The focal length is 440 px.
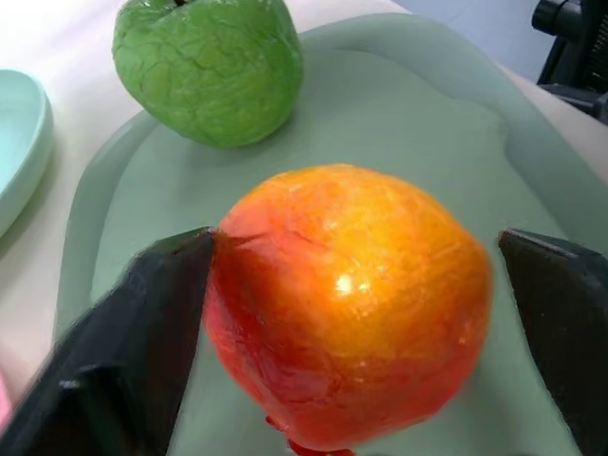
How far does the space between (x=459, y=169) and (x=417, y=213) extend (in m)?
0.075

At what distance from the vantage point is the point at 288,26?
0.176 metres

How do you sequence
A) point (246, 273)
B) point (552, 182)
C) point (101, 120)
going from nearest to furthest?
point (246, 273) < point (552, 182) < point (101, 120)

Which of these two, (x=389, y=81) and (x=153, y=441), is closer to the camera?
(x=153, y=441)

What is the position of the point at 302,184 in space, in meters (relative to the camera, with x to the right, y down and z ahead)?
(0.000, -0.010, 0.098)

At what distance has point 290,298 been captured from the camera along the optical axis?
0.280 ft

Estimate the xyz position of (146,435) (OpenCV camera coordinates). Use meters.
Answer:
(-0.025, 0.033, 0.069)

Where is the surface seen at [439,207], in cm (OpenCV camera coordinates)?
(3.0, -0.5, 9.6)

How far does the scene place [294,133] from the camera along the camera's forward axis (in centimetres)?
19.2

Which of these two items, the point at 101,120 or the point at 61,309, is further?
the point at 101,120

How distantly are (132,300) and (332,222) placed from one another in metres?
0.040

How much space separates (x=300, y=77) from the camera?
186 mm

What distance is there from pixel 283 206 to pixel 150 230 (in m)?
0.112

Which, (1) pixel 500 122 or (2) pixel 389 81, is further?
(2) pixel 389 81

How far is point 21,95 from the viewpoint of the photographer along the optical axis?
0.276 m

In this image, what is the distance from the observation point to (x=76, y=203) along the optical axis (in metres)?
0.216

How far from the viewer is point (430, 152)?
0.536ft

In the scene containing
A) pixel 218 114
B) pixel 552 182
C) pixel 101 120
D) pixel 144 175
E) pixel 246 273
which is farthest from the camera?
pixel 101 120

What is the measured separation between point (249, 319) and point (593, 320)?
6.3 cm

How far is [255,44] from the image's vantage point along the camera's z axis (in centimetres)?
16.3

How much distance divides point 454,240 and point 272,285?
0.039 metres

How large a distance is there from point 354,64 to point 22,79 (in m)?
0.212

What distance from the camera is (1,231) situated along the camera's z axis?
0.215m
